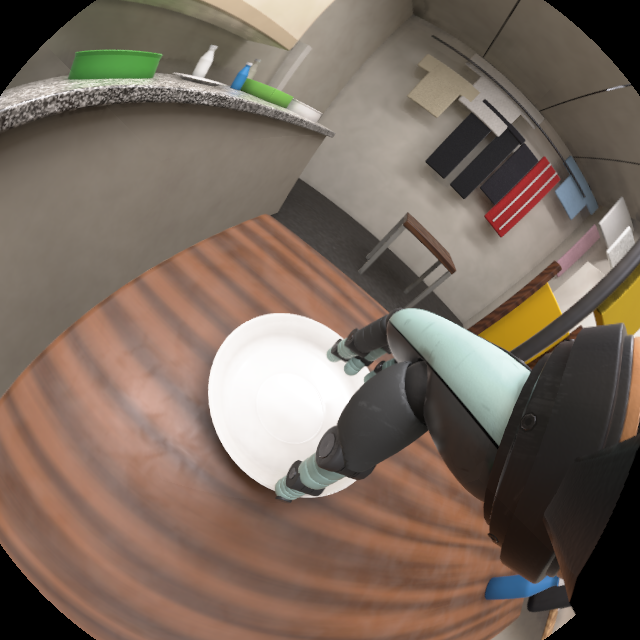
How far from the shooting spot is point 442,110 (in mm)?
1555

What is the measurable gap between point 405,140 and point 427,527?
3.232 m

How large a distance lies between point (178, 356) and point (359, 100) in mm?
3321

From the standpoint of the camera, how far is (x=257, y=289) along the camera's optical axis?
30.3cm

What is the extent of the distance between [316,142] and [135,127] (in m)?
1.383

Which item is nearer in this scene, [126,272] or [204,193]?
[126,272]

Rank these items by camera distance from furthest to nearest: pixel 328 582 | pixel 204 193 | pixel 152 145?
pixel 204 193, pixel 152 145, pixel 328 582

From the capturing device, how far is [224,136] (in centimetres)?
68.5

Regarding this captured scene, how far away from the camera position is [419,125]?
194.4 cm

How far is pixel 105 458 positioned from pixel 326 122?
3.434 meters

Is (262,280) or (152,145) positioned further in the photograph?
(152,145)

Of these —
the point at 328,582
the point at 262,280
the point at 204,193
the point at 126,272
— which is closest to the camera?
the point at 328,582

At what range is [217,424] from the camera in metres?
0.145

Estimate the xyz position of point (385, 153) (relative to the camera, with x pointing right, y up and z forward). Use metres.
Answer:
(0.805, 2.047, 2.315)

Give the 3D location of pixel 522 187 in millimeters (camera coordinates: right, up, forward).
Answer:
(2309, 1511, 1666)

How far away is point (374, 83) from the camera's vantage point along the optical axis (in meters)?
1.766

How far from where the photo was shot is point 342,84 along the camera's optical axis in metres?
1.832

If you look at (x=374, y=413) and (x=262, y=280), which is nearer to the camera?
(x=374, y=413)

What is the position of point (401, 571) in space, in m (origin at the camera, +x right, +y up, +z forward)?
(0.102, -0.314, 0.158)

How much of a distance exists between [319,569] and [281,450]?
13.8 centimetres

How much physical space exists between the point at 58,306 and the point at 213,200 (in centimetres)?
85.9

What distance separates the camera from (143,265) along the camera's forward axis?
0.834 m

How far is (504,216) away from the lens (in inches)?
77.34
